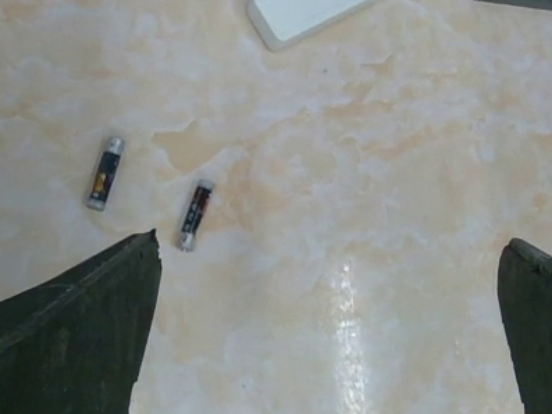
Along the camera's viewing axis, pixel (381, 102) is 41.1 cm out.
Relative to the camera, pixel (326, 356) sits at a depth of 37.6 cm.
The photo places pixel (191, 113) at a depth of 37.3 cm.
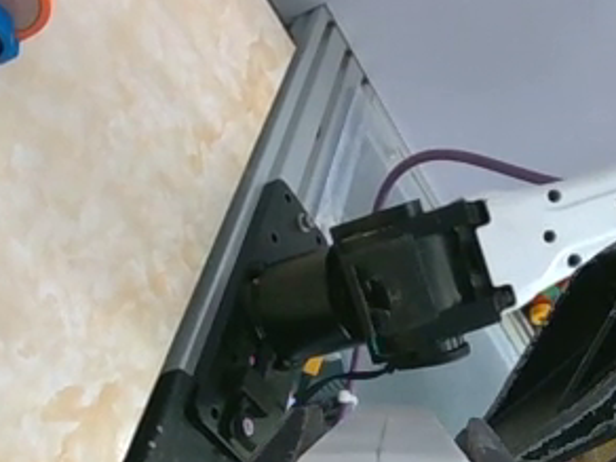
Along the camera's viewing axis, pixel (446, 336) is 47.0 cm out.
Relative to the camera, pixel (522, 49) sits at a depth of 75.9 cm.
The photo places pixel (340, 72) at a depth of 76.7 cm.
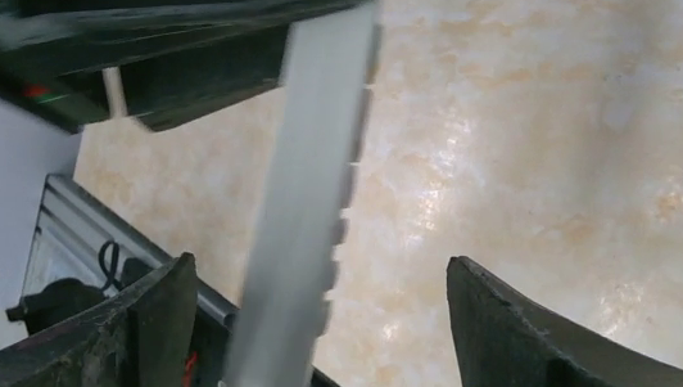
Along the camera's viewing axis, pixel (461, 226) is 36.4 cm out.
Relative to the camera, pixel (356, 284) sits at a depth of 41.3 cm.
The photo places pixel (345, 130) at a depth of 13.3 cm.
